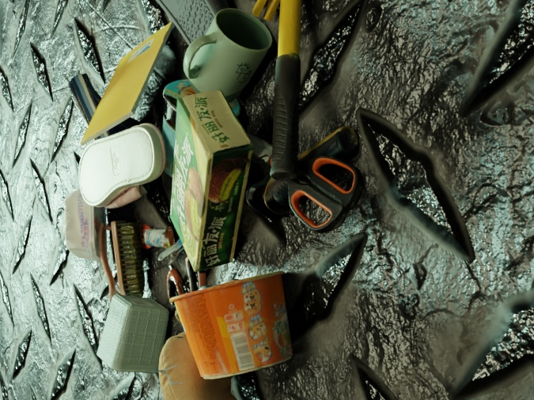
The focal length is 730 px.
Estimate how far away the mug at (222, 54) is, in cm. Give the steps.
Edges: (250, 14), (200, 91)
Real span across the line of sight ≈ 12.3 cm
Span in the image = sqrt((250 - 200)^2 + (91 - 14)^2) = 92 px
Depth = focal length * real span / span in the image = 730 * 12.3 / 92 = 97.6 cm
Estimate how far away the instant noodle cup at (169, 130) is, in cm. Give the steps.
Edges: (170, 82), (170, 174)
Real span across the line of sight ≈ 13.3 cm
Span in the image = 174 - 82 = 92 px
Depth = focal length * real span / span in the image = 730 * 13.3 / 92 = 105.5 cm
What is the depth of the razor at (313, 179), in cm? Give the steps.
Edges: (247, 201), (358, 138)
Real span across the line of sight ≈ 15.6 cm
Span in the image = sqrt((358 - 247)^2 + (201 - 138)^2) = 128 px
Depth = focal length * real span / span in the image = 730 * 15.6 / 128 = 89.0 cm
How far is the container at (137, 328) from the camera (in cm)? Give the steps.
Edges: (139, 297), (126, 372)
Real span across the line of sight ≈ 12.8 cm
Span in the image = sqrt((139 - 126)^2 + (372 - 297)^2) = 76 px
Depth = focal length * real span / span in the image = 730 * 12.8 / 76 = 122.9 cm
